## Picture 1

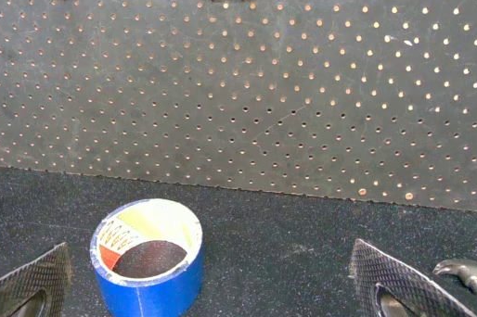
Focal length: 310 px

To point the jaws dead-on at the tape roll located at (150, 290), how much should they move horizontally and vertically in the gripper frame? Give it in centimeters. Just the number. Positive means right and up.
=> -4.3, -10.8
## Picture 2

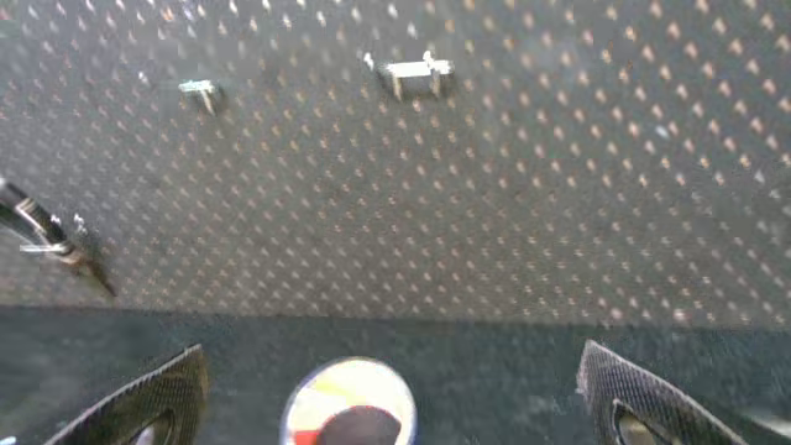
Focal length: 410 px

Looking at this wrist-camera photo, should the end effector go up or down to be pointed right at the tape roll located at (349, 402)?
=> down
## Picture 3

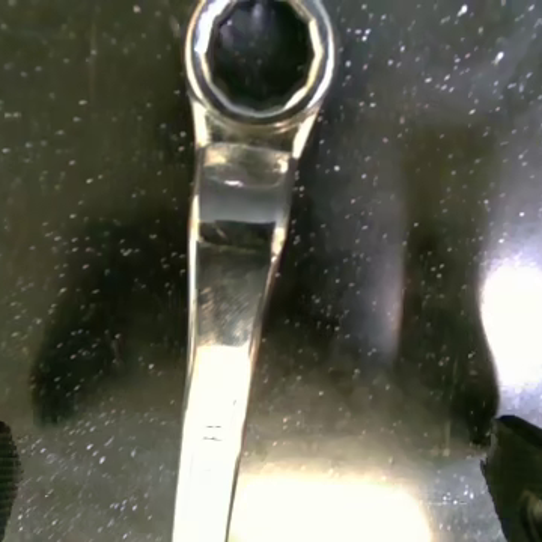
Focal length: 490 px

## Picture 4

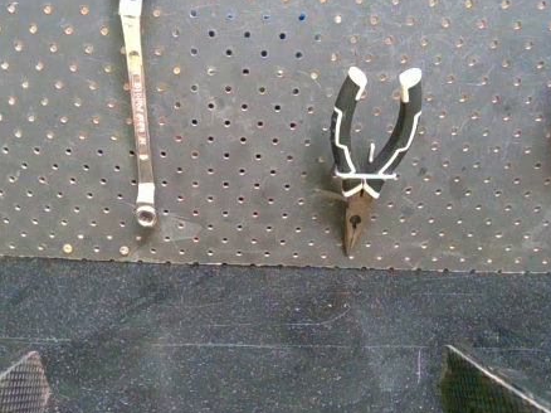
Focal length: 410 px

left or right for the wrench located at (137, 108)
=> left
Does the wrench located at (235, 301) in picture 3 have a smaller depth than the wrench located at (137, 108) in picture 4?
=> Yes.
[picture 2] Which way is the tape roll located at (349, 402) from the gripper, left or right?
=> left
